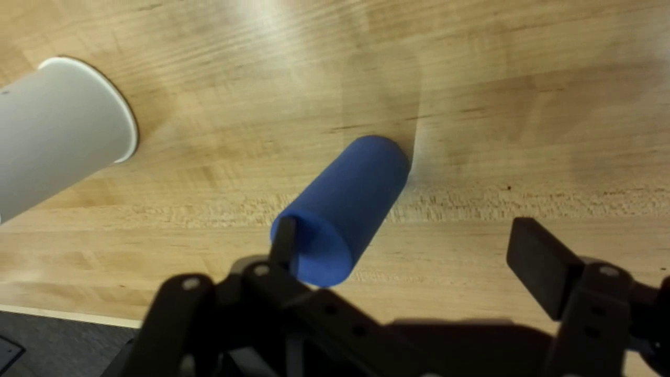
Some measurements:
farther from viewpoint the point at [126, 330] vs the blue cylinder at pixel [356, 193] = the point at [126, 330]
the point at [341, 93] depth (from camera) = 193 millimeters
depth order the point at [122, 332] vs the point at [547, 185] - farther = the point at [122, 332]
the point at [176, 128] depth estimate = 243 millimeters
